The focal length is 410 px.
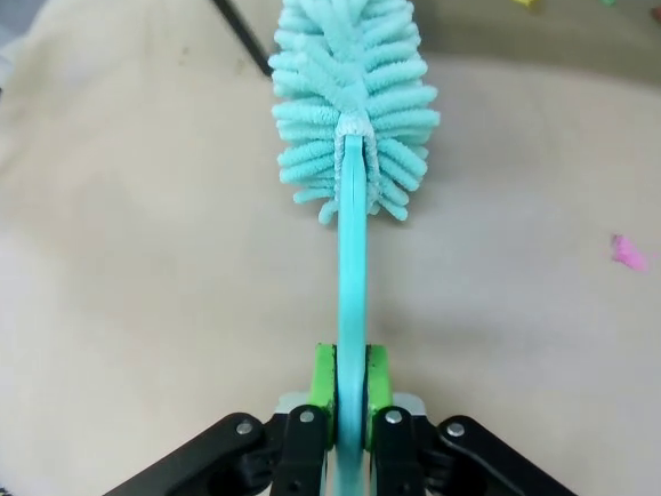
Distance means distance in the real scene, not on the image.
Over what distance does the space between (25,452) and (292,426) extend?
35.0 cm

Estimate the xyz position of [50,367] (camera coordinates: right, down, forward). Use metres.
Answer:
(-0.231, 0.099, 0.276)

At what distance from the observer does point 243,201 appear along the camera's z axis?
256 millimetres

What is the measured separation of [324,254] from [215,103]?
0.140m

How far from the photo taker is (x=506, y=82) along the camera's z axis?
228mm

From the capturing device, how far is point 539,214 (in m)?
0.210

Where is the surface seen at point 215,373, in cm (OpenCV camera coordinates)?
(-7.1, 7.7, 24.0)

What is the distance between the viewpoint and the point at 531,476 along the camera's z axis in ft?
0.263

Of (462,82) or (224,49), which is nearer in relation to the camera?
(462,82)

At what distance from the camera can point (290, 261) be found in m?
0.241

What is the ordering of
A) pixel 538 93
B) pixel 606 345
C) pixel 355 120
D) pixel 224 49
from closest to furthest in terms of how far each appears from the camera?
pixel 355 120, pixel 606 345, pixel 538 93, pixel 224 49

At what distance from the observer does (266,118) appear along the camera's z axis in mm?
264

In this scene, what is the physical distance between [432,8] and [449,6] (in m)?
0.013

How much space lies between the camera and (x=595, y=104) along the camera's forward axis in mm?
211

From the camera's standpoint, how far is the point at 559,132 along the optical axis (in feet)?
0.704

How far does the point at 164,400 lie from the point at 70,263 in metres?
0.141

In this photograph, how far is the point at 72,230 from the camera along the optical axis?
293 millimetres

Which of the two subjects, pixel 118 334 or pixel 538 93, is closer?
pixel 538 93

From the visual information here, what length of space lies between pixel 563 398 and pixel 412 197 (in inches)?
5.59

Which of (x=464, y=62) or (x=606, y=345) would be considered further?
(x=464, y=62)

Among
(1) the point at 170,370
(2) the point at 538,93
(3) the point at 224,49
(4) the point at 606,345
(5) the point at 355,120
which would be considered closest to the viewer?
(5) the point at 355,120

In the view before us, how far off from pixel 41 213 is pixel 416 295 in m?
0.325

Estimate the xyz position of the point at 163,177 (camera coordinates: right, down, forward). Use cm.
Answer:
(-11.9, -5.0, 27.6)
